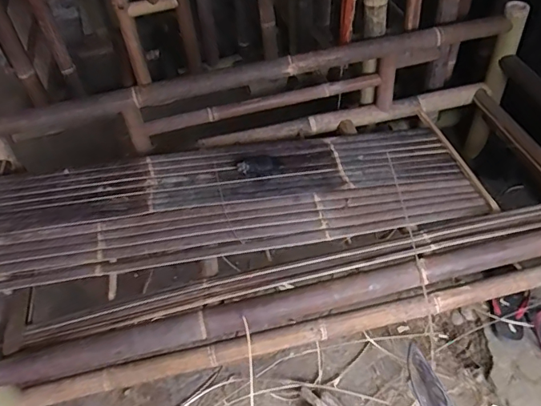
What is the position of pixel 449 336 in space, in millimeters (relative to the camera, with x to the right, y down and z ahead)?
(511, 380, 1427)

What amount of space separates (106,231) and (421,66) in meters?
1.084

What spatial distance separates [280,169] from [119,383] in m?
0.700

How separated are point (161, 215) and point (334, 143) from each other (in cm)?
55.9

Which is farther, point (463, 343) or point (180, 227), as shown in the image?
point (463, 343)

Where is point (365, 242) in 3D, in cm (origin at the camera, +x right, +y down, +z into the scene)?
(24.1, 9.8, 125.3)

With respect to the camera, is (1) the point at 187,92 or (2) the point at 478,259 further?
(1) the point at 187,92

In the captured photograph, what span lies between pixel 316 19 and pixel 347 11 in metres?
0.675

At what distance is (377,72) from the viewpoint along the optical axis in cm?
148.2

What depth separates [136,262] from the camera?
1190mm

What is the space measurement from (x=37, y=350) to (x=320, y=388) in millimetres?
718

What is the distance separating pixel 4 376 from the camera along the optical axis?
3.664 feet

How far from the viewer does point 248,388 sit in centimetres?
134.3

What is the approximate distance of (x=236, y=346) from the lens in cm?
128.2

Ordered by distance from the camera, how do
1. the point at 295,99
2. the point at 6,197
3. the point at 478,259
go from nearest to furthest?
the point at 478,259
the point at 6,197
the point at 295,99

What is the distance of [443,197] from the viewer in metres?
1.337

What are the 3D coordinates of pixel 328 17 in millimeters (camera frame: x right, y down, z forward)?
(240, -776, 1977)

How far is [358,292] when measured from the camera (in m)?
1.187

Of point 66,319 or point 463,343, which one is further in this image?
point 463,343

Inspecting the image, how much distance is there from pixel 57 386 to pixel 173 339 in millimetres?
346

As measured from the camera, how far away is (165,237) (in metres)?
1.250

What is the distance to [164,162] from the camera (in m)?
1.412

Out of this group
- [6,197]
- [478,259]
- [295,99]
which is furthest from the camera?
[295,99]
